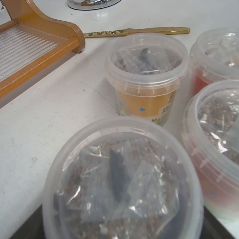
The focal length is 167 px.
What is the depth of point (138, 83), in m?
0.128
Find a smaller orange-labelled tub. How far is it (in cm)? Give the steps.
Position in the image: (145, 76)
Opposite edges: (104, 64), (179, 84)
Apparent size = √((179 - 104)² + (84 - 64)²) = 78 px
Real size ≈ 6.1 cm
Distance from the camera = focal length × real size / apparent size = 167 × 6.1 / 78 = 13.1 cm
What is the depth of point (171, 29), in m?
0.301
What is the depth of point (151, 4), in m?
0.399
